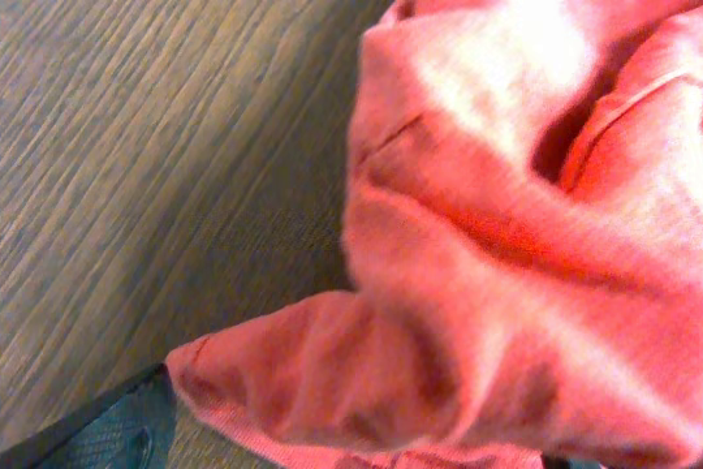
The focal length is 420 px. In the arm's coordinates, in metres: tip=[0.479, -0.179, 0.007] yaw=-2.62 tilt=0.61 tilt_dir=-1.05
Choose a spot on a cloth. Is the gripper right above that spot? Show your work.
Cloth: at (535, 366)
Where the gripper would land: (352, 370)
Offset right in the image ~ 0.024 m
Offset up in the image ~ 0.010 m
Image right, in the arm's axes = (cos(yaw), sin(yaw)) = (cos(-2.62), sin(-2.62)) = (-0.867, -0.498)
Image up, in the arm's axes = (-sin(yaw), cos(yaw)) = (0.498, -0.867)
Move = offset right * image right + offset up * image up = 0.024 * (-0.867, -0.498) + 0.010 * (0.498, -0.867) = (-0.016, -0.021) m
Goal = tip + move = (0.479, -0.179) + (-0.016, -0.021) = (0.463, -0.200) m
Length of the move = sqrt((-0.016)**2 + (-0.021)**2) = 0.026 m
Lined up (within 0.02 m)? 0.026 >= 0.02, so no
